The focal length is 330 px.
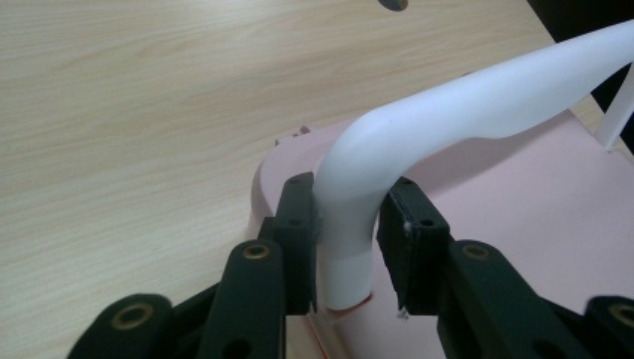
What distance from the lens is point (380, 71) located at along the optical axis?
0.384 metres

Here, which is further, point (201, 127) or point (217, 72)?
point (217, 72)

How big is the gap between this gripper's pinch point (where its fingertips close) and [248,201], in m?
0.194

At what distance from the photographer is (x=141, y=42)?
0.316 metres

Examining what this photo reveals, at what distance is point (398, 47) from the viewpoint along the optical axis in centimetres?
40.6

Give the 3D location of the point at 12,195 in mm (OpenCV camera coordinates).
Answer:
(-233, 12, 247)

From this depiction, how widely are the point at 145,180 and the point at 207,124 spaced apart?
0.074 m

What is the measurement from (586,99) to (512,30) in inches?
5.88

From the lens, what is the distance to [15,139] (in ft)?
0.851

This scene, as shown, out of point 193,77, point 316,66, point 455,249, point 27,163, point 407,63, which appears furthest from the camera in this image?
point 407,63

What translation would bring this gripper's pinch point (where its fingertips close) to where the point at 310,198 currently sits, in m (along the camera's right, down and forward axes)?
(-0.012, -0.002, -0.020)

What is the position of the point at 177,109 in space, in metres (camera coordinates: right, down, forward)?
(-0.131, -0.065, 0.303)

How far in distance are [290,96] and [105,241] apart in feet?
0.699

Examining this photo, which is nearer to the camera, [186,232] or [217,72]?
[186,232]

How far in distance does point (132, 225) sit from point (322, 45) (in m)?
0.271

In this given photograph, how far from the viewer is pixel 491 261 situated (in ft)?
0.225

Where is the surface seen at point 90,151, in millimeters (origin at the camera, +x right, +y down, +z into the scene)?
(-191, -24, 271)

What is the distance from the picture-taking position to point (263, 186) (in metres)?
0.162

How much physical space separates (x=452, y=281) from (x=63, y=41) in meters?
0.377

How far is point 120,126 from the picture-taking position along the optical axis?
0.934ft

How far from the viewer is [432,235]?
75mm

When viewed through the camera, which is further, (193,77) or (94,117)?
(193,77)

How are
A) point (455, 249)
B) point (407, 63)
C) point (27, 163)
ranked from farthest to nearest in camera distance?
1. point (407, 63)
2. point (27, 163)
3. point (455, 249)

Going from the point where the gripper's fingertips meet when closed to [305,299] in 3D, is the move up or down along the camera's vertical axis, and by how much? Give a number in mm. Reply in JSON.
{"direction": "down", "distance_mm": 22}

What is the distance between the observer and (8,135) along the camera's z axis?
0.259m

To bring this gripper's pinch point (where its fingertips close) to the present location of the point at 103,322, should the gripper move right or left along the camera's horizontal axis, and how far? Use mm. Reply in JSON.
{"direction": "left", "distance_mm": 46}

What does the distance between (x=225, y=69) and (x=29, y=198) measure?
0.650 ft
